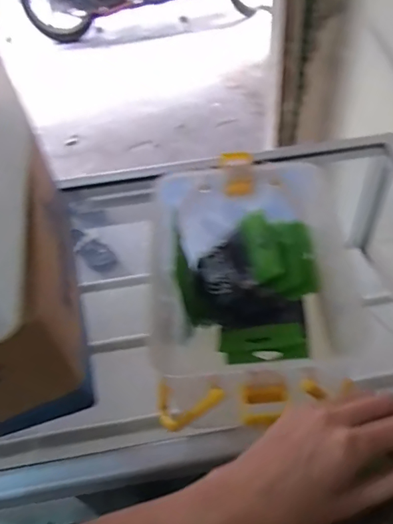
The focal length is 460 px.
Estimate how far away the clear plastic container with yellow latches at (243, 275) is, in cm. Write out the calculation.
Opposite edges: (246, 152), (246, 425)
Real size ≈ 30.0 cm
Apparent size = 425 - 152 = 273 px
Distance = focal length * real size / apparent size = 460 * 30.0 / 273 = 50.5 cm
